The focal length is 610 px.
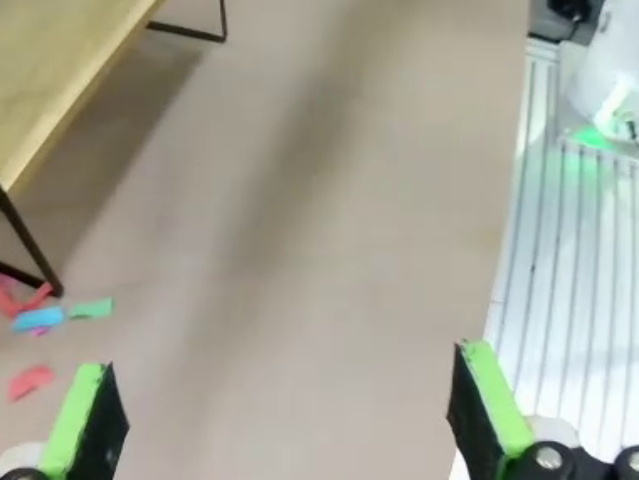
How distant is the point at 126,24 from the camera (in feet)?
1.76

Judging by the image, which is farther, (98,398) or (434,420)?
(434,420)

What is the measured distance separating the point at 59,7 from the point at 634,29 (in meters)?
0.76

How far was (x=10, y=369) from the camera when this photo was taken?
51.5 centimetres

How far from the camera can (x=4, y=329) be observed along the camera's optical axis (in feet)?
1.76

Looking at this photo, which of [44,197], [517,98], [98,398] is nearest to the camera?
[98,398]

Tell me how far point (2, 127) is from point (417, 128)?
1.476 feet

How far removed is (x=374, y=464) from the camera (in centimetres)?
49.6

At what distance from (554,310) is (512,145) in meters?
0.22

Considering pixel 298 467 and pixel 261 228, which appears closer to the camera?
pixel 298 467

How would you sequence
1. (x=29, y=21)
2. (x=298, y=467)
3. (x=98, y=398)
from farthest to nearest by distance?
(x=29, y=21) → (x=298, y=467) → (x=98, y=398)

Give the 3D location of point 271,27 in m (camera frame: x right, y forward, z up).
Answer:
(-0.060, 0.782, 0.282)

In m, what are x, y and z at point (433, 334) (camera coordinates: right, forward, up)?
(0.107, 0.563, -0.088)

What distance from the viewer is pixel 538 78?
98.1 cm

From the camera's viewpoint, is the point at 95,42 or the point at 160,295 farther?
the point at 160,295

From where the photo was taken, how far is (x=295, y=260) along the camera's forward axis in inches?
23.52

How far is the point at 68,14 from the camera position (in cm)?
54.5

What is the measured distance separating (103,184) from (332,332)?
294 millimetres

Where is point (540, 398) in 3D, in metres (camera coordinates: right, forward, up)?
(0.264, 0.680, -0.188)

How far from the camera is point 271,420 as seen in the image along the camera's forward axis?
0.51 meters

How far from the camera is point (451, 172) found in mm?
666

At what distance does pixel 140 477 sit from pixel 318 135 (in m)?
0.41

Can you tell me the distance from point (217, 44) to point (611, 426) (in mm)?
690
